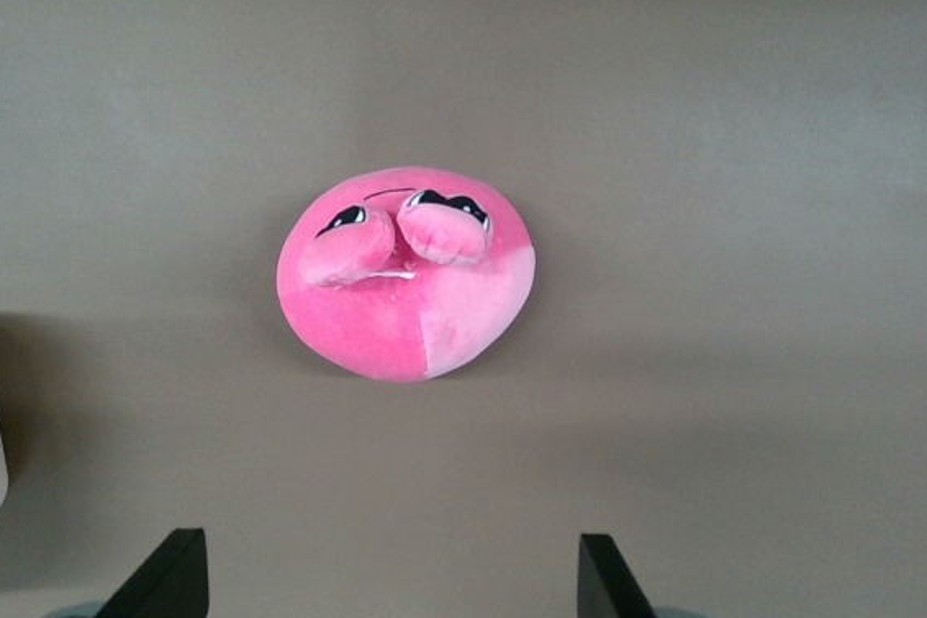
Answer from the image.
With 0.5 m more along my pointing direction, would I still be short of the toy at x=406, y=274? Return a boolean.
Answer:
False
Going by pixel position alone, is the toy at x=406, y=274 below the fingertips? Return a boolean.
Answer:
False.
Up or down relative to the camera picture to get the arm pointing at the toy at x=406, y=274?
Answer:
Up.
